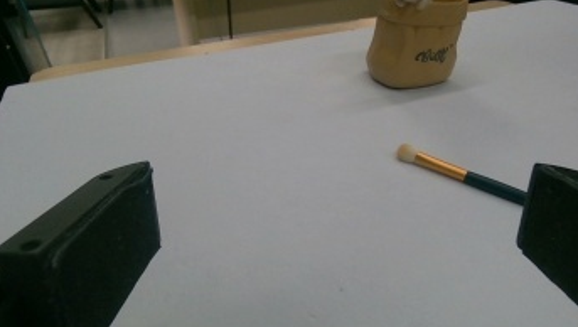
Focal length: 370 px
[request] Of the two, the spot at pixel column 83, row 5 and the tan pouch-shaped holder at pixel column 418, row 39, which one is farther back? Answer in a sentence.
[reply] Comparing the spot at pixel column 83, row 5 with the tan pouch-shaped holder at pixel column 418, row 39, the object at greater depth is the spot at pixel column 83, row 5.
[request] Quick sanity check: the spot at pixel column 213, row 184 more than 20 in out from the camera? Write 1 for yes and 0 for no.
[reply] 0
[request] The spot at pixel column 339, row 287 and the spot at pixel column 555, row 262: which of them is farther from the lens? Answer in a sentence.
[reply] As for the spot at pixel column 339, row 287 and the spot at pixel column 555, row 262, the farther away is the spot at pixel column 339, row 287.
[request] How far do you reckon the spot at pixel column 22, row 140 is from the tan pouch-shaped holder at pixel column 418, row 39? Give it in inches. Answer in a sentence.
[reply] The actual distance between the spot at pixel column 22, row 140 and the tan pouch-shaped holder at pixel column 418, row 39 is close to 13.1 in.
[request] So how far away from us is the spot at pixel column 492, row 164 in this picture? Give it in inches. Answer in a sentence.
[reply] Along the camera's viewing axis, the spot at pixel column 492, row 164 is 9.8 in out.
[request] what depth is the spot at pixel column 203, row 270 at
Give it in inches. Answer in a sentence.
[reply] The camera's distance to the spot at pixel column 203, row 270 comes out to 7.3 in.
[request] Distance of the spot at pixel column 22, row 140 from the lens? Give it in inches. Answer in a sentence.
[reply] The range from the camera to the spot at pixel column 22, row 140 is 11.3 in.
